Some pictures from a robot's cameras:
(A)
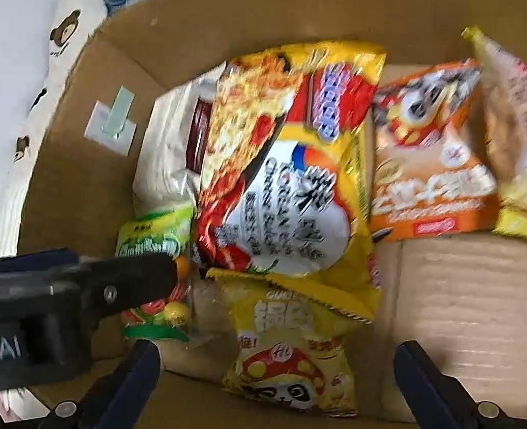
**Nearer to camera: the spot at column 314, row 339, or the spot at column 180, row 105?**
spot at column 314, row 339

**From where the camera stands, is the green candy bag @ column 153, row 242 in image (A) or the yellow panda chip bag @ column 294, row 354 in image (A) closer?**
yellow panda chip bag

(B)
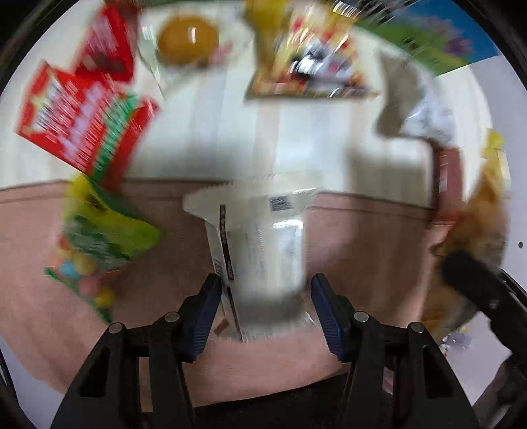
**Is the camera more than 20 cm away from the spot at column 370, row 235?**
No.

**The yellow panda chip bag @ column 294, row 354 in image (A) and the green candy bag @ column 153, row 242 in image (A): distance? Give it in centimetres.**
10.9

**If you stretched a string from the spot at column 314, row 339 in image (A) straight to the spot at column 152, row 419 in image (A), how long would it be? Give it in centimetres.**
8.8

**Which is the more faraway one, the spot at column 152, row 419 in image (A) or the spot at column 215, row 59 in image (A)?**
spot at column 215, row 59 in image (A)

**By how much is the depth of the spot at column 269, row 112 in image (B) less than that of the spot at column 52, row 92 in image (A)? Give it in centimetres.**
72.7

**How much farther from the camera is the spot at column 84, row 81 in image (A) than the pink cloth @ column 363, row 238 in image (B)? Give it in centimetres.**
4.0

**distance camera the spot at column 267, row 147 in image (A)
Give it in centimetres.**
16.3

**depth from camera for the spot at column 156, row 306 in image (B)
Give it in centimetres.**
12.1

